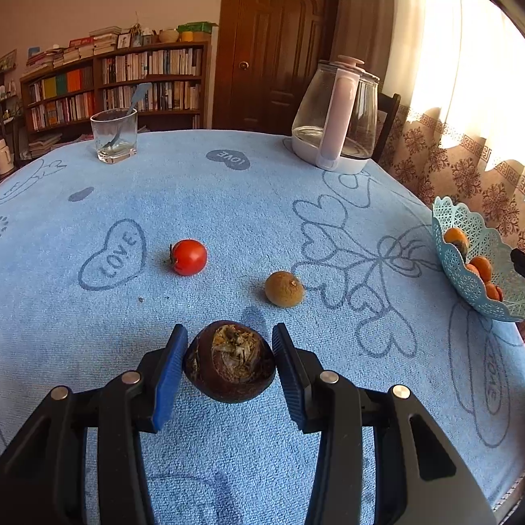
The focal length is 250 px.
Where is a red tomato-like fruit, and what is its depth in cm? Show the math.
Location: (188, 256)
Edges: (170, 258), (206, 256)
Size in pixels = √((206 − 170)² + (258 − 256)²) = 36 px
True size ≈ 2.7 cm
Depth = focal length × true size ÷ size in pixels = 250 × 2.7 ÷ 36 = 18.8 cm
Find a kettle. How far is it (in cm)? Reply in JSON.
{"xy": [334, 124], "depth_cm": 27.4}
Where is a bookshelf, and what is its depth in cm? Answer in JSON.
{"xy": [58, 108], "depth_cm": 137.8}
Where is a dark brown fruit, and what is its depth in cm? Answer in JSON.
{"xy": [228, 362], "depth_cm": 9.8}
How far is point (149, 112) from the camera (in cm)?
148.3
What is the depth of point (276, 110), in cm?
163.6
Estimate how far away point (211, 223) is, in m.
0.232
